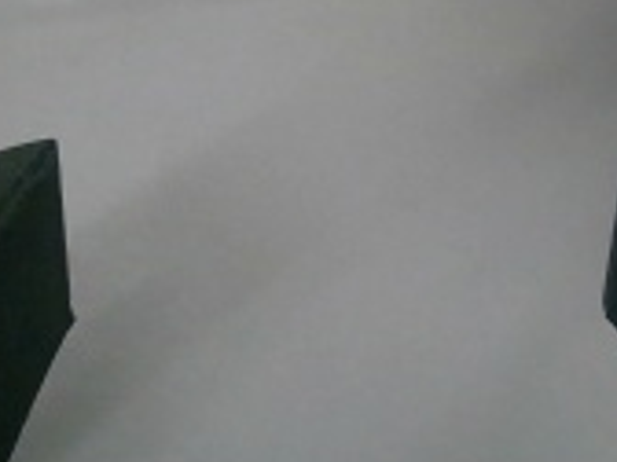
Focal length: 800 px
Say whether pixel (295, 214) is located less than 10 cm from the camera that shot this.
nope
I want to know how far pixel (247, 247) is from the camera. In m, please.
roughly 0.162 m
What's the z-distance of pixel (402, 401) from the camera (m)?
roughly 0.164 m
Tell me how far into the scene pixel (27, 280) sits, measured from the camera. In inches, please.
roughly 3.3 in
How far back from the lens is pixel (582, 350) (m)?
roughly 0.191 m
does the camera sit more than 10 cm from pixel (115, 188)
yep
